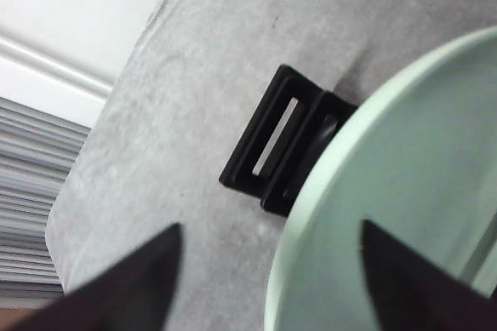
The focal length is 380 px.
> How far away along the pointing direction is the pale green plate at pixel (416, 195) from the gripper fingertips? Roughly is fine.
5 centimeters
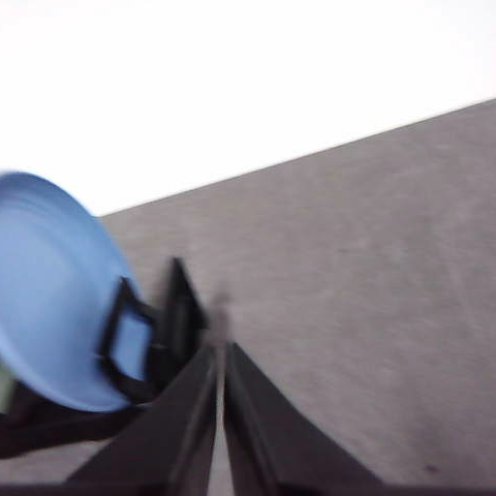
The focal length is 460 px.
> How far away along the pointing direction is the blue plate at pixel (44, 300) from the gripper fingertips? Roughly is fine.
22 centimeters
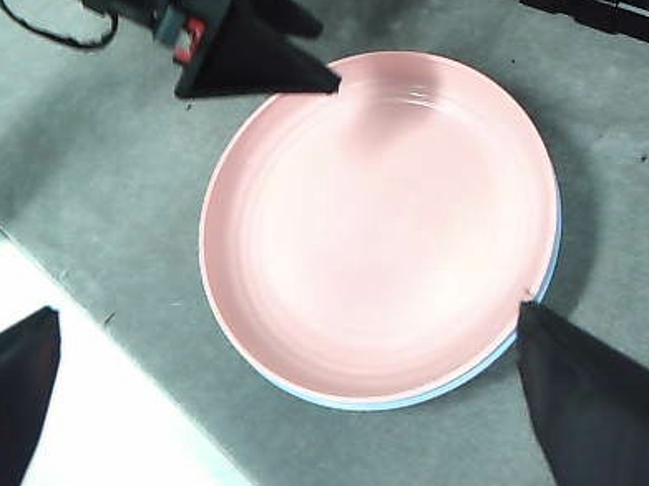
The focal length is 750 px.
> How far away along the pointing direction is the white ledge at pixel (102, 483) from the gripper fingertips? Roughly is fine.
23 centimeters
